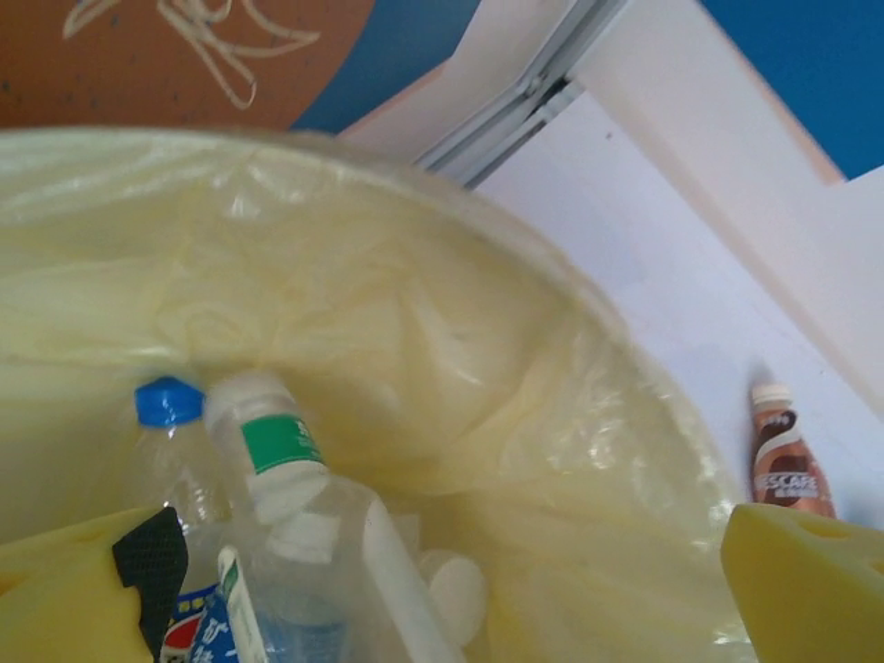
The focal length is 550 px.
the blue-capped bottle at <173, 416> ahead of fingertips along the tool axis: 13.0 centimeters
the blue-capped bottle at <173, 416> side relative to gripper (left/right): Left
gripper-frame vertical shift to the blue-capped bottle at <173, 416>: Down: 6.7 centimeters
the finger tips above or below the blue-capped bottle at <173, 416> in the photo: Below
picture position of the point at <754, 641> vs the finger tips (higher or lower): Lower
